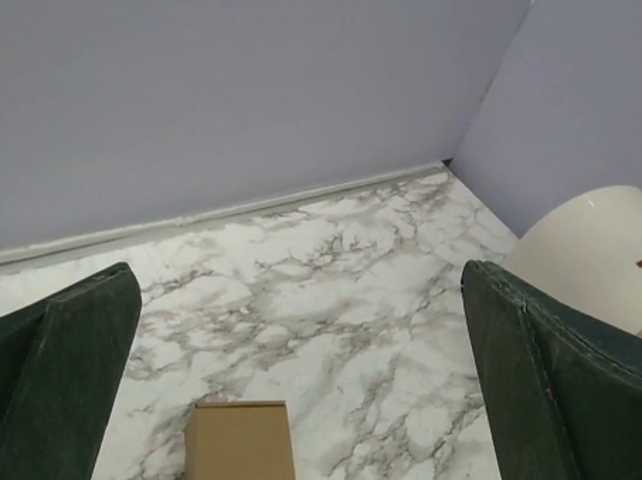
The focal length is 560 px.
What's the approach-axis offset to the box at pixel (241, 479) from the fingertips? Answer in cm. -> 4.7
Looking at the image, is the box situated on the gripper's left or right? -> left
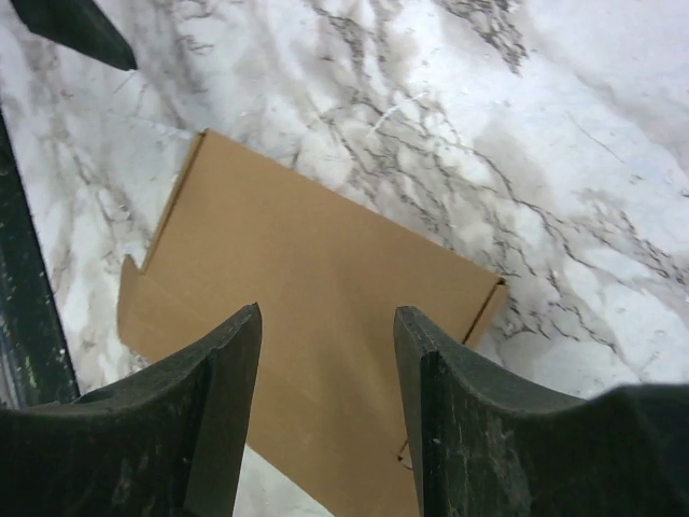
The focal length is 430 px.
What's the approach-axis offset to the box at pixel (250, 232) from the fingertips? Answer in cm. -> 7.1
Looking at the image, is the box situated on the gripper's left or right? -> left
